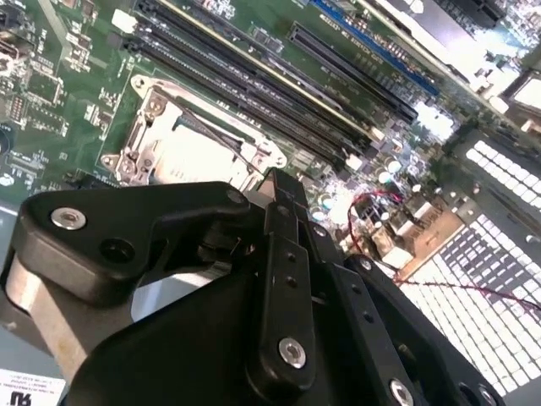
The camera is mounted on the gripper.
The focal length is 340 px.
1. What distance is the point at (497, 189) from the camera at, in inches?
~7.2 inches
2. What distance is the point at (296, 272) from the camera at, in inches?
~3.3 inches
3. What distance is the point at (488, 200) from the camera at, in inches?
~7.9 inches
